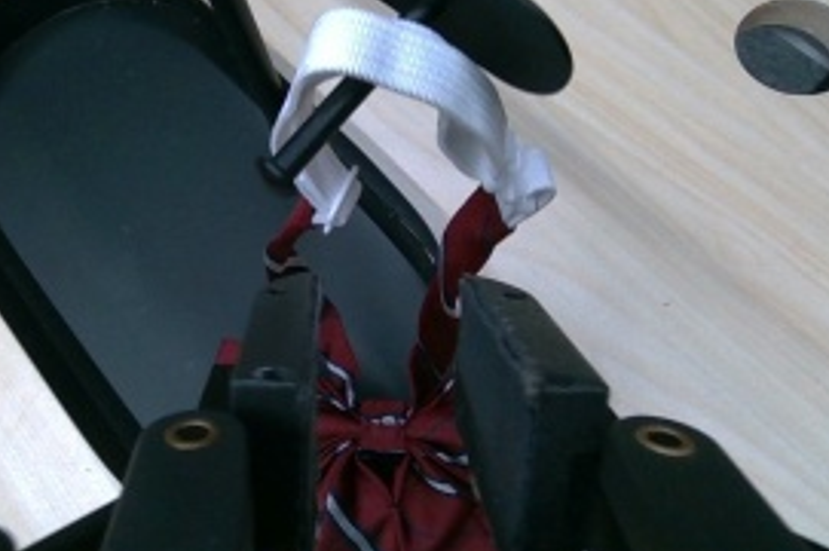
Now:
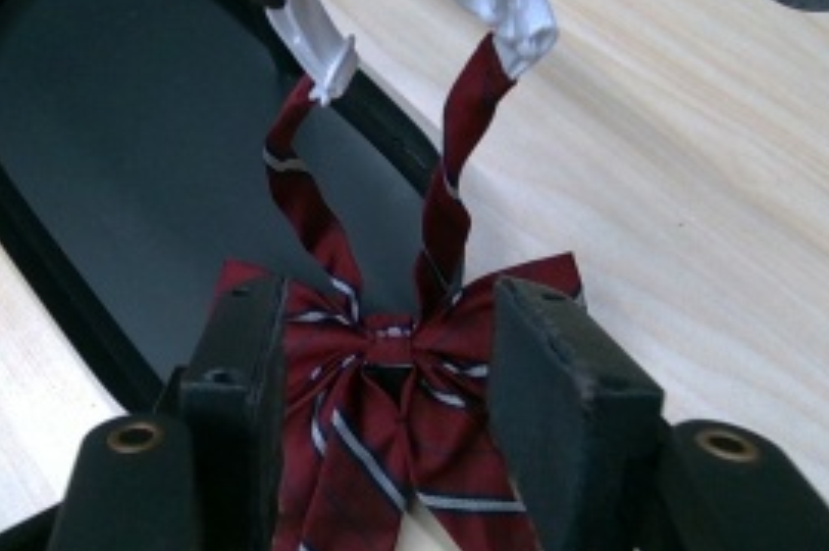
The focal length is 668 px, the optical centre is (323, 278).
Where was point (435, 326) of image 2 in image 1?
[428, 414]
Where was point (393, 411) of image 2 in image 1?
[386, 496]
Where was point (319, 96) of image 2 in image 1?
[322, 223]
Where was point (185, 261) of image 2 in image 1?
[180, 327]
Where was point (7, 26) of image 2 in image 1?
[4, 78]
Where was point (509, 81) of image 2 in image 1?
[507, 228]
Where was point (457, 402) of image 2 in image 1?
[449, 490]
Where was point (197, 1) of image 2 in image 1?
[195, 61]
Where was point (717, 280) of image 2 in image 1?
[701, 360]
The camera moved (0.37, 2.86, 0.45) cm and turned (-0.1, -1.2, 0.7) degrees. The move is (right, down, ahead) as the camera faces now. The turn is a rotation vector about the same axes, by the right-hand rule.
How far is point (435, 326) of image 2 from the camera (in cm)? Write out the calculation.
Match in image 1: (428, 414)
Lens distortion: small
Without the rotation = (428, 414) rotated by (0.1, 1.2, -0.7) degrees = (444, 412)
Shift in y = 412 - 326 = 86 px
Pixels from centre = 412 - 278 = 134 px
Depth = (focal length · move down - pixels from centre · move ahead) / shift = (668 · 2.86 - 134 · 0.45) / 86 = (1910.48 - 60.3) / 86 = 1850.18 / 86 = 21.5 cm
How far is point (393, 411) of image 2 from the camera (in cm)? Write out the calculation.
Match in image 1: (386, 496)
Lens distortion: small
Without the rotation = (386, 496) rotated by (0.1, 1.2, -0.7) degrees = (403, 494)
Shift in y = 494 - 411 = 83 px
Pixels from centre = 494 - 278 = 216 px
Depth = (focal length · move down - pixels from centre · move ahead) / shift = (668 · 2.86 - 216 · 0.45) / 83 = (1910.48 - 97.2) / 83 = 1813.28 / 83 = 21.8 cm
